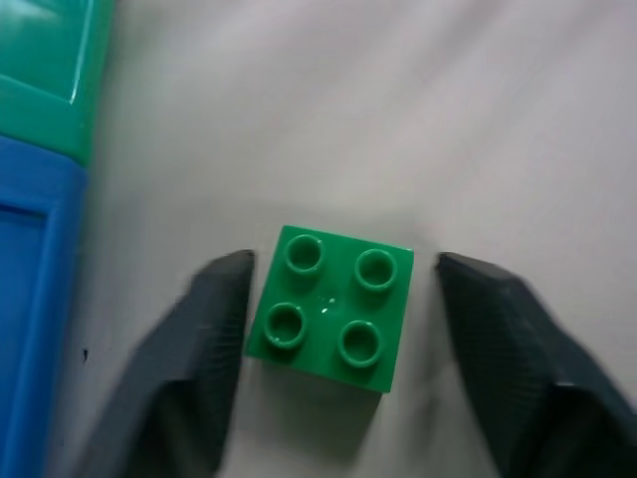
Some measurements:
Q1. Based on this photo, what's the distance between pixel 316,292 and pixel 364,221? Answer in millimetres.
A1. Looks like 31 millimeters.

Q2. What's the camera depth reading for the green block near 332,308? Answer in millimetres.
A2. 89 millimeters or so.

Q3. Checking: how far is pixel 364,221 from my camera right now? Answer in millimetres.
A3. It's about 112 millimeters away.

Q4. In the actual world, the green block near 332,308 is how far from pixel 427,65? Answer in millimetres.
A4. I get 88 millimeters.

